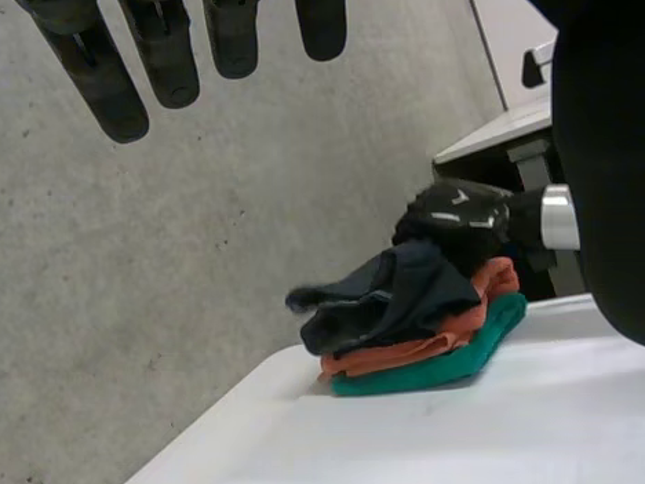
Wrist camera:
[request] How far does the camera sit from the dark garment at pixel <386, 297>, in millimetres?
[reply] 552 millimetres.
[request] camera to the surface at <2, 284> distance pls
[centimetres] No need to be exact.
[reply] 62 centimetres.
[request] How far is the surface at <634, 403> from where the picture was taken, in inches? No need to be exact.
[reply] 17 inches.
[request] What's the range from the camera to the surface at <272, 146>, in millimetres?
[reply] 1082 millimetres.
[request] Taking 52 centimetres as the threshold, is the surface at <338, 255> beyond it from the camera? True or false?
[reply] True.
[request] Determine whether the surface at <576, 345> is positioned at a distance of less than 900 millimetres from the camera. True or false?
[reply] True.
